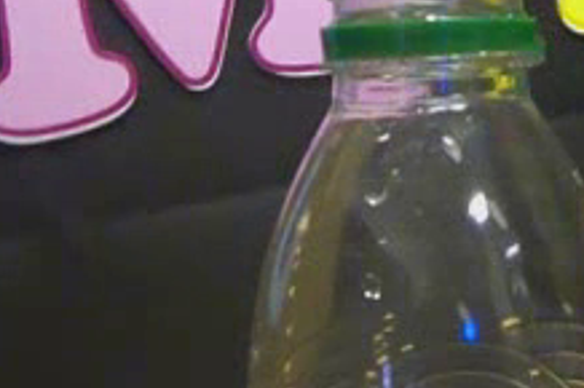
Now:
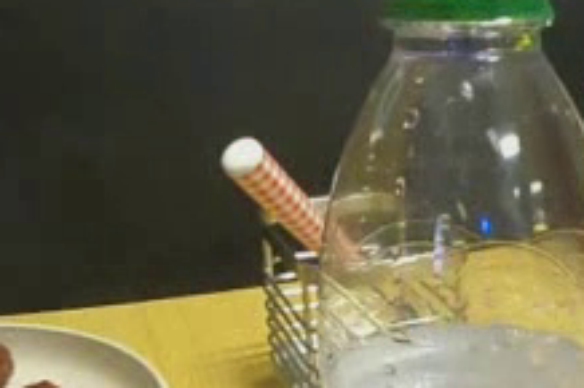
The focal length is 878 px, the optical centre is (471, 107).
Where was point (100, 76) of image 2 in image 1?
[157, 330]
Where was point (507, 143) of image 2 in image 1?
moved
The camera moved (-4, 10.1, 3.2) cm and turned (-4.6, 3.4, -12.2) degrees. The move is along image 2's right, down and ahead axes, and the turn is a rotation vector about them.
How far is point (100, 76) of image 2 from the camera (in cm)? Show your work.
In image 1: (157, 330)
Lens distortion: too large to triangulate
Estimated depth ≈ 51.8 cm
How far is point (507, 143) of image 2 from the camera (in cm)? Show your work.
In image 1: it moved, so can't triangulate
Estimated depth ≈ 15.2 cm
